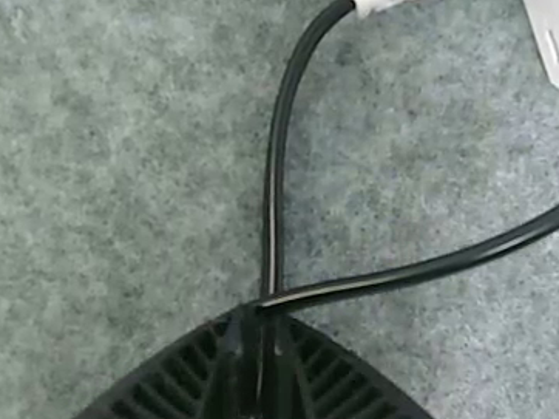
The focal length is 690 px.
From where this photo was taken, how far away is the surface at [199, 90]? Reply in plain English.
The camera is 13.8 cm from the surface at [199, 90].
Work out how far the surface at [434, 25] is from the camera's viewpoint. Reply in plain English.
Its depth is about 14.6 cm.
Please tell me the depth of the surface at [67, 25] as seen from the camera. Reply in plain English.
13.6 cm.
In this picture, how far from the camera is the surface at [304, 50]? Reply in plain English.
Close to 13.4 cm.
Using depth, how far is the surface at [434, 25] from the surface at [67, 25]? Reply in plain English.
7.4 cm
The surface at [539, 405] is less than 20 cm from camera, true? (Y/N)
Y.
